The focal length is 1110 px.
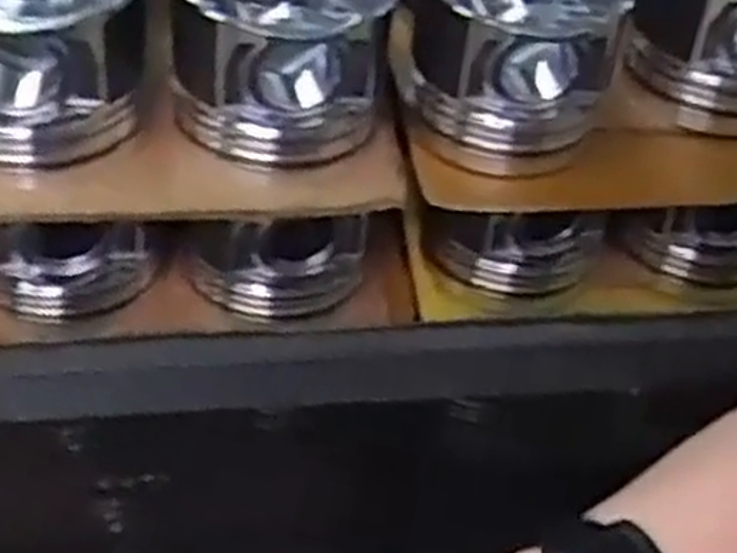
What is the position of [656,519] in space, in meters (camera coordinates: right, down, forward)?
(0.100, 0.084, 0.387)

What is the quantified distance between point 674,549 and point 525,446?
0.405 m

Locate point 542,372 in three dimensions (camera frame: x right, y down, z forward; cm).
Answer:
(9.5, 5.2, 60.3)

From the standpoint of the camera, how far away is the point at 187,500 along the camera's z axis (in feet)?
2.608

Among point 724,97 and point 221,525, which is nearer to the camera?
point 724,97

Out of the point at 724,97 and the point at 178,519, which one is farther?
the point at 178,519

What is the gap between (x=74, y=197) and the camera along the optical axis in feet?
1.839

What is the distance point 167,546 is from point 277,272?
27.3 cm

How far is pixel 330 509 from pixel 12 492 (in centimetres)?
21.8

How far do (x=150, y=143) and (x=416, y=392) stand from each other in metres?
0.198

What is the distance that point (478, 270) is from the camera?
66.2cm

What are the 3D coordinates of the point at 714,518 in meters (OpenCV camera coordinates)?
(0.119, 0.083, 0.382)

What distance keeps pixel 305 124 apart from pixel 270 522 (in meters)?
0.354

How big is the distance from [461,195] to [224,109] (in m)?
0.138

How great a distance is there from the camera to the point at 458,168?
621 mm

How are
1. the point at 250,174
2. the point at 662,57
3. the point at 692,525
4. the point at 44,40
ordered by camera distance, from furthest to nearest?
1. the point at 662,57
2. the point at 250,174
3. the point at 44,40
4. the point at 692,525

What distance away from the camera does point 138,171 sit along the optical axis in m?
0.580

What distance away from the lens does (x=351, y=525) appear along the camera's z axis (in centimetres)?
81.1

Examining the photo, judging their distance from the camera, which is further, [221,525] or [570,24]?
[221,525]

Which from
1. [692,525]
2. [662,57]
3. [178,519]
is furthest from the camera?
[178,519]

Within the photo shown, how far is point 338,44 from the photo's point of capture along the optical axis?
1.797ft

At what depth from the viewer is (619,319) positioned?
0.613m

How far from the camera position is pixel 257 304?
63.7cm
